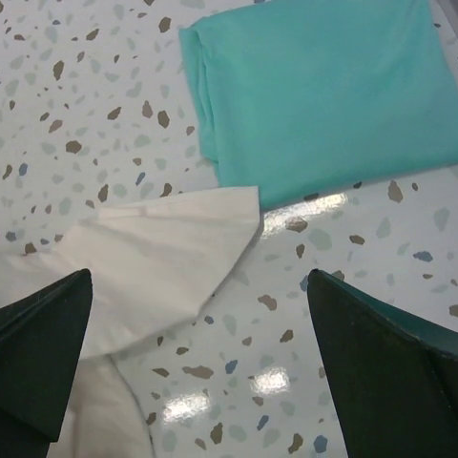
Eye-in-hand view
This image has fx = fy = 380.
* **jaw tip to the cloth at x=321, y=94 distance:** 270 millimetres.
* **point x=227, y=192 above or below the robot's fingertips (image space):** Above.
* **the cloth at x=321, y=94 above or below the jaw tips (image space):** Above.
